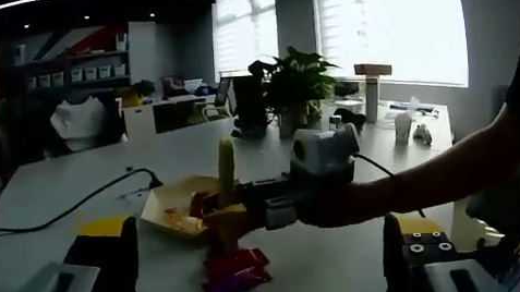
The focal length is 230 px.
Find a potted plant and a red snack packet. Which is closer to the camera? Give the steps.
Potted plant: at (297, 82), depth ≈ 89.5 cm
Red snack packet: at (219, 291), depth ≈ 21.0 cm
Compare the depths: 21.0 < 89.5
Answer: red snack packet
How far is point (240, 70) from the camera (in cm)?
371.2
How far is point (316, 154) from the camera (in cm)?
24.9
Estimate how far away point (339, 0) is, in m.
2.25
